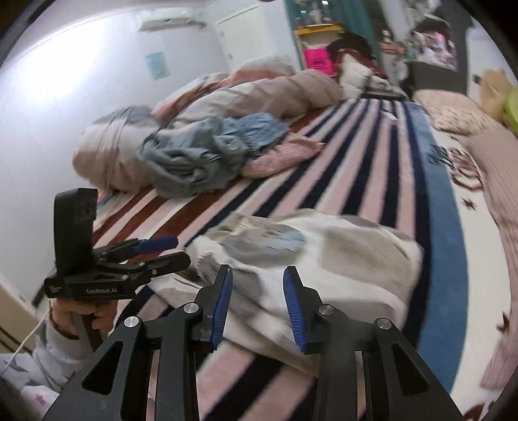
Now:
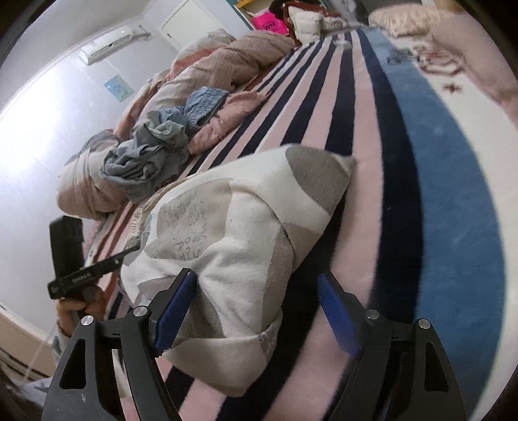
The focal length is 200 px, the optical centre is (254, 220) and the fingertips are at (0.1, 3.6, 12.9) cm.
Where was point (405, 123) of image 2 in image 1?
[431, 228]
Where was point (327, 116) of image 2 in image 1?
[378, 199]
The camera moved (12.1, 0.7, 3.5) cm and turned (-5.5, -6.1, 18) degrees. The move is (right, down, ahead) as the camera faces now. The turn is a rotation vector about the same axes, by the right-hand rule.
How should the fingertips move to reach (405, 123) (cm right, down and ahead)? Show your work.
In image 1: (431, 228)
Lens distortion: too large to triangulate
Estimated depth ≈ 14.5 cm
Right of the camera ≈ 15.8 cm
Down from the camera ≈ -10.1 cm
From the fingertips = (right, down, depth) − fingertips = (15.8, -10.1, 14.5) − (0.1, 3.6, 12.9) = (15.7, -13.7, 1.6) cm
If I closed now, would that point be between the fingertips? no
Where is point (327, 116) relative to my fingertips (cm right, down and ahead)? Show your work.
In image 1: (378, 199)
Lens distortion: too large to triangulate
Estimated depth ≈ 22.8 cm
Right of the camera ≈ 9.8 cm
Down from the camera ≈ -13.9 cm
From the fingertips = (right, down, depth) − fingertips = (9.8, -13.9, 22.8) − (0.1, 3.6, 12.9) = (9.7, -17.5, 9.9) cm
If I closed now, would that point be between the fingertips? no
